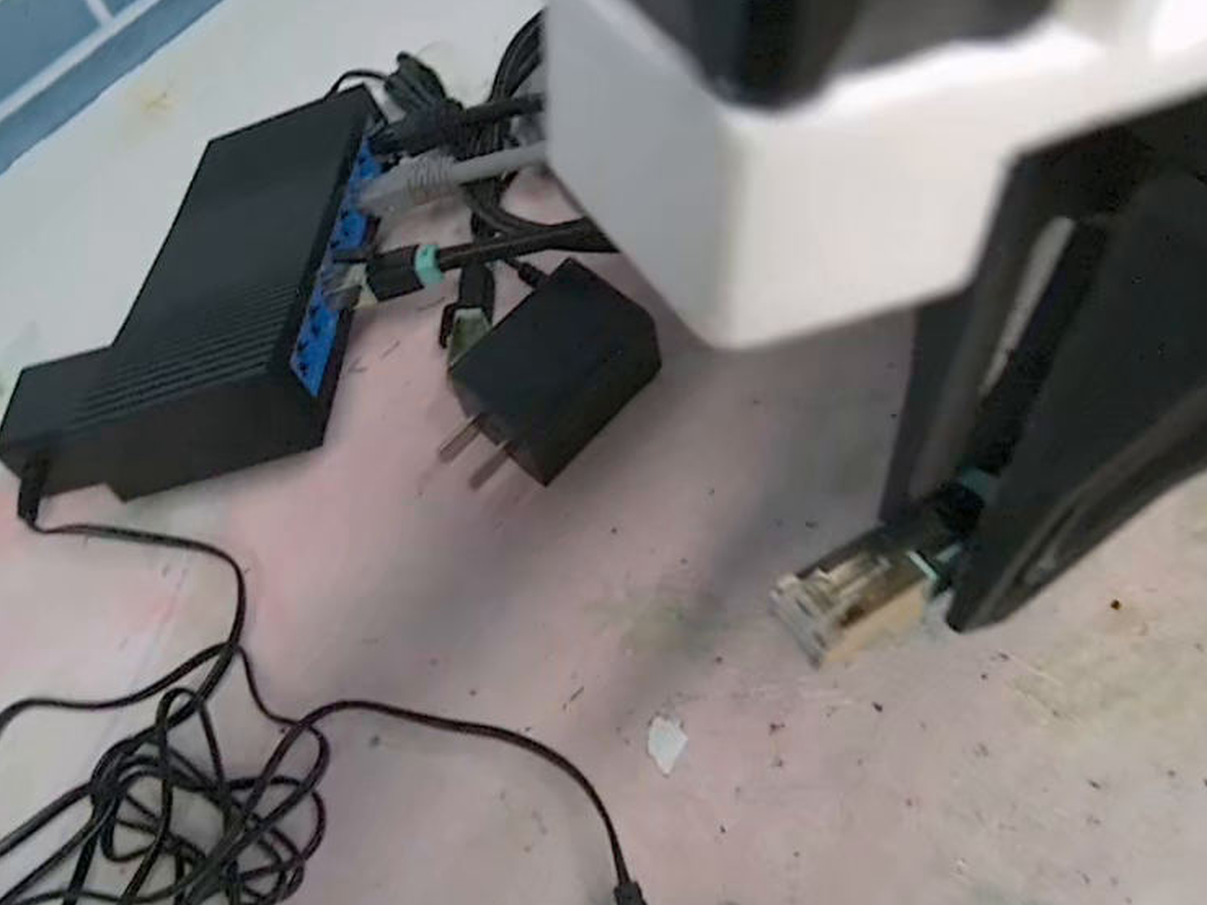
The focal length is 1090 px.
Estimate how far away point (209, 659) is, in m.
0.303
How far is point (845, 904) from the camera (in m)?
0.225
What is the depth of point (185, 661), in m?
0.304
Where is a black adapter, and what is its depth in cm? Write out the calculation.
Pixel: (570, 356)
Edges: (486, 438), (625, 295)
Size in the image = sqrt((625 - 486)**2 + (438 - 295)**2) = 199 px
Real size ~ 5.3 cm
Distance from the camera = focal length * real size / size in the image = 1090 * 5.3 / 199 = 29.0 cm
